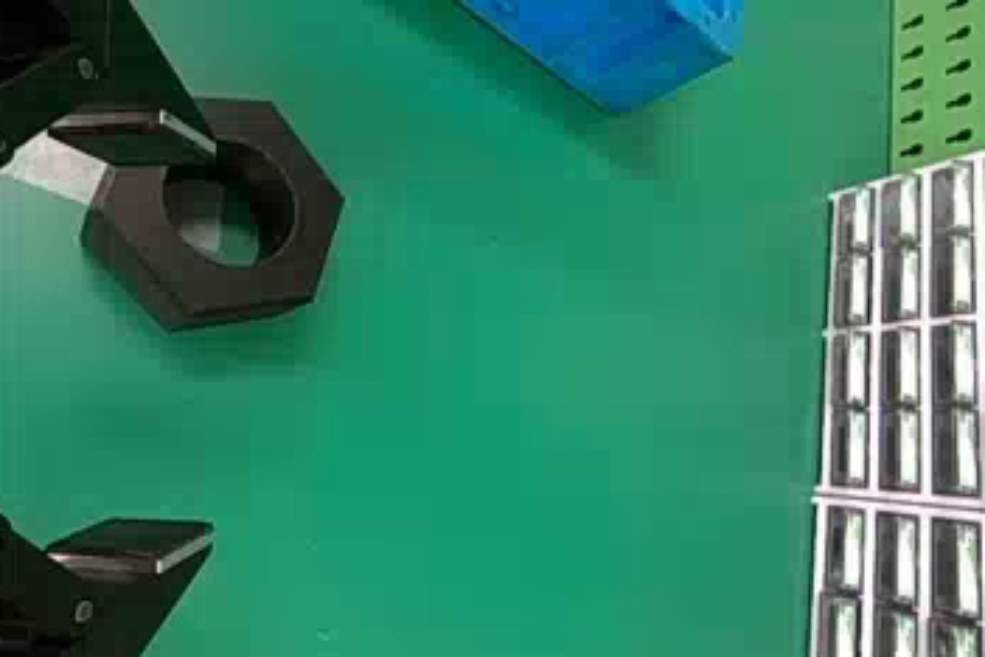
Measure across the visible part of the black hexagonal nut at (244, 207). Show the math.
True size ≈ 8.9 cm
Edges: (136, 293), (311, 156)
Size in the image = √((311 − 136)² + (293 − 156)²) = 222 px
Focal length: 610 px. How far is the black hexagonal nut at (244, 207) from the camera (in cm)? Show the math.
Depth = focal length × true size ÷ size in the image = 610 × 8.9 ÷ 222 = 24.5 cm
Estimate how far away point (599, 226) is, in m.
0.438
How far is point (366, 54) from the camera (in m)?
0.338
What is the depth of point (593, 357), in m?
0.421
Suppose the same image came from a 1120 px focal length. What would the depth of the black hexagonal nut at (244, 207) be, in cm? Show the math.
Depth = focal length × true size ÷ size in the image = 1120 × 8.9 ÷ 222 = 44.9 cm
